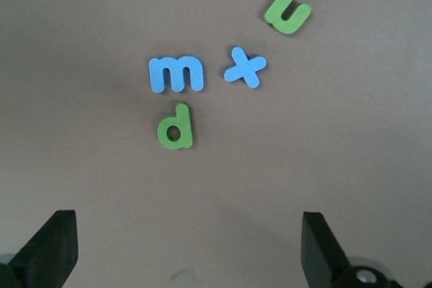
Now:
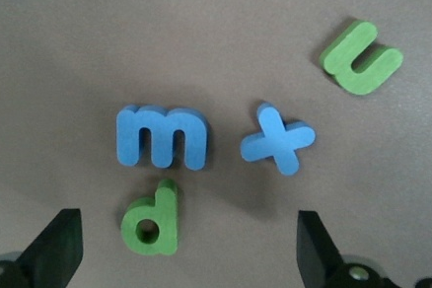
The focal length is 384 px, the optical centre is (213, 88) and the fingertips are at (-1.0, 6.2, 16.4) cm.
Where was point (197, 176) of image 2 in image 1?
[200, 94]
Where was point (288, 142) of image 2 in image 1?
[251, 67]
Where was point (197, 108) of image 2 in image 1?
[196, 53]
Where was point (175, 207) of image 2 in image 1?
[188, 116]
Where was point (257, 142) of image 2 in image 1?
[233, 69]
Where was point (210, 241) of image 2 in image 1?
[213, 136]
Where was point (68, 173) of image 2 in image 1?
[122, 103]
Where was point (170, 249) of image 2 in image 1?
[188, 143]
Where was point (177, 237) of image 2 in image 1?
[191, 135]
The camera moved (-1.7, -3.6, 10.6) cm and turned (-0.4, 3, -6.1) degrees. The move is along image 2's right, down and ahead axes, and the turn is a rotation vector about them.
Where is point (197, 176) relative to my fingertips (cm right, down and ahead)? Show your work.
Match in image 1: (200, 94)
Lens distortion: small
Without the rotation = (200, 94) rotated by (0.4, -3, 6.1) degrees = (179, 89)
Parallax in y = 89 − 176 = -87 px
Pixels from centre = 89 − 88 = 1 px
Depth = (focal length × move down − pixels from centre × move ahead) ÷ parallax = (384 × (-3.6) − 1 × 10.6) ÷ (-87) = (-1382.4 − 10.6) ÷ (-87) = -1393 ÷ (-87) = 16.0 cm
Right of the camera = (x − centre x) × depth ÷ focal length = (197 − 213) × 16.0 ÷ 384 = -0.7 cm
Down from the camera = (y − centre y) × depth ÷ focal length = (176 − 88) × 16.0 ÷ 384 = 3.7 cm
From the fingertips = (right, down, depth) − fingertips = (-0.7, 3.7, 16.0) − (-1.0, 6.2, 16.4) = (0.3, -2.5, -0.4) cm
Between the fingers? no
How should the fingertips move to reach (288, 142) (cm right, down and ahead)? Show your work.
Match in image 1: (251, 67)
Lens distortion: small
Without the rotation = (251, 67) rotated by (0.4, -3, 6.1) degrees = (233, 67)
Parallax in y = 67 − 142 = -75 px
Pixels from centre = 67 − 88 = -21 px
Depth = (focal length × move down − pixels from centre × move ahead) ÷ parallax = (384 × (-3.6) − (-21) × 10.6) ÷ (-75) = (-1382.4 − (-222.6)) ÷ (-75) = -1159.8 ÷ (-75) = 15.5 cm
Right of the camera = (x − centre x) × depth ÷ focal length = (288 − 213) × 15.5 ÷ 384 = 3.0 cm
Down from the camera = (y − centre y) × depth ÷ focal length = (142 − 88) × 15.5 ÷ 384 = 2.2 cm
From the fingertips = (right, down, depth) − fingertips = (3.0, 2.2, 15.5) − (-1.0, 6.2, 16.4) = (4.0, -4.0, -0.9) cm
Between the fingers? no
